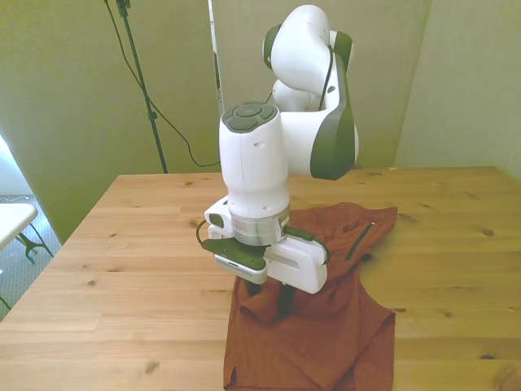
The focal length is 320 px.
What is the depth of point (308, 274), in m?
0.438
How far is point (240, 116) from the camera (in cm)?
38.0
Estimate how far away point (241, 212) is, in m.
0.421
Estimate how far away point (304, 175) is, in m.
0.478
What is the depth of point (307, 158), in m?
0.444
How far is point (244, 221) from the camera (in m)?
0.425
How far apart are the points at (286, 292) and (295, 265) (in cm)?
7.5
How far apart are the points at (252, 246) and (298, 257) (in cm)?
6.8
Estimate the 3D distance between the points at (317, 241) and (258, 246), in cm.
8.5
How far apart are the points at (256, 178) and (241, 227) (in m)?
0.081
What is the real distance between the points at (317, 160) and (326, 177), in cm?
3.9
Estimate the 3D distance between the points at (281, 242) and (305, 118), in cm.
17.5
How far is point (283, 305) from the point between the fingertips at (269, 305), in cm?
5.3
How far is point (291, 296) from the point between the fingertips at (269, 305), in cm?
6.2
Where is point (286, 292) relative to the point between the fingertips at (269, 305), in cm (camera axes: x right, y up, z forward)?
2.5, 4.1, -6.6
